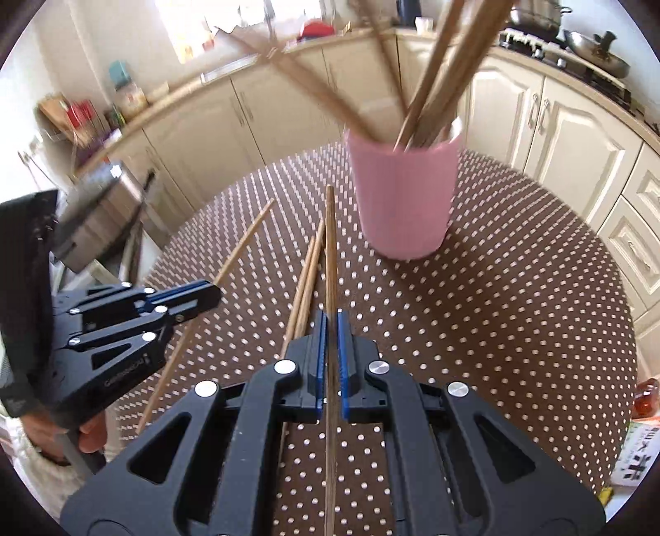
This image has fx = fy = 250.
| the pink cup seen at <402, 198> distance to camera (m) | 0.166 |
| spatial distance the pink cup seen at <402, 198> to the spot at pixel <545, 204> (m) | 0.206 |
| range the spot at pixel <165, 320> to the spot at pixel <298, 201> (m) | 0.200 |
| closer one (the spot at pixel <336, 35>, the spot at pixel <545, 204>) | spot at pixel <545, 204> |
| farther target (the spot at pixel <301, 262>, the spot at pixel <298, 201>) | spot at pixel <298, 201> |
